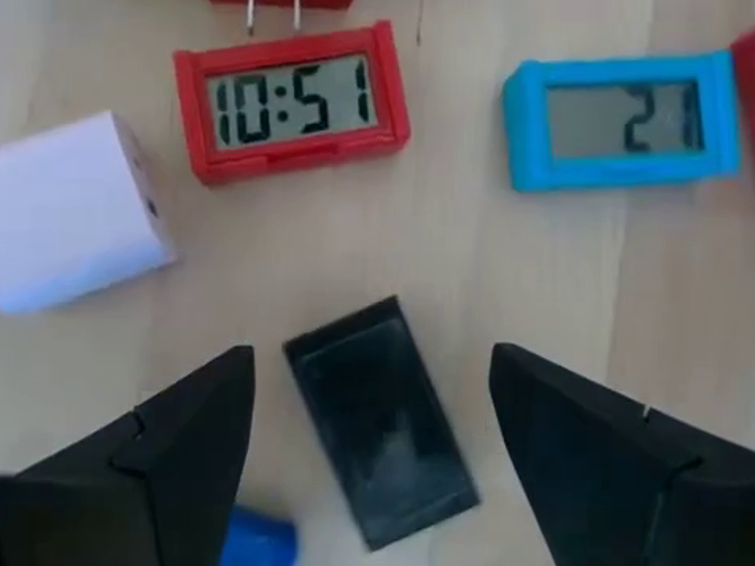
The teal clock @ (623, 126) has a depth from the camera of 15.2 cm.
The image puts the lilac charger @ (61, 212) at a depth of 13.0 cm.
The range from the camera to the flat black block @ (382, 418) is 14.1 cm.
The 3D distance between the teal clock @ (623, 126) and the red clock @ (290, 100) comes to 9.9 cm.
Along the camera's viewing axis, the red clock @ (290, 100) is 14.8 cm out.
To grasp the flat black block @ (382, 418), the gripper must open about 3.4 cm.
